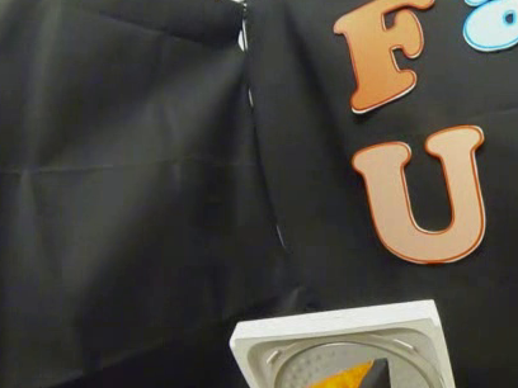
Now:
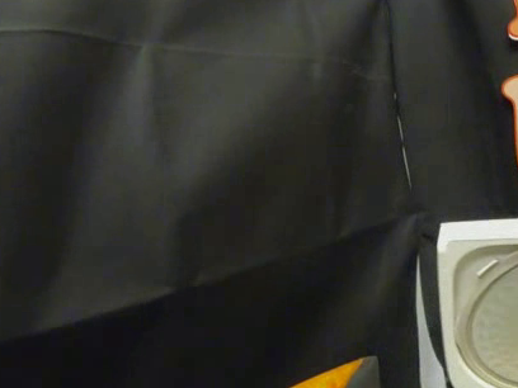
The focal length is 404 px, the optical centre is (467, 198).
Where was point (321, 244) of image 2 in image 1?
[207, 325]
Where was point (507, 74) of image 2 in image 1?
[355, 147]
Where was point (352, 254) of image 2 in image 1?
hidden
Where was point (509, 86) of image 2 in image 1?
[358, 160]
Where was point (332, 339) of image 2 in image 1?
out of view
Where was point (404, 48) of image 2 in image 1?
[266, 128]
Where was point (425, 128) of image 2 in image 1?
[293, 204]
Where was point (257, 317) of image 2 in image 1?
out of view
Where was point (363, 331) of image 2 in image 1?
out of view
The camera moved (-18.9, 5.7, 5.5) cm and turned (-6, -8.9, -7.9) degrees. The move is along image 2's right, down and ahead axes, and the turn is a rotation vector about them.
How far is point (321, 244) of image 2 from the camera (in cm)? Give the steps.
Match in image 1: (207, 325)
Lens distortion: too large to triangulate
Depth ≈ 75.7 cm
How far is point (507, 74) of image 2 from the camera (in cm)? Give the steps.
Match in image 1: (355, 147)
Lens distortion: too large to triangulate
Depth ≈ 89.6 cm
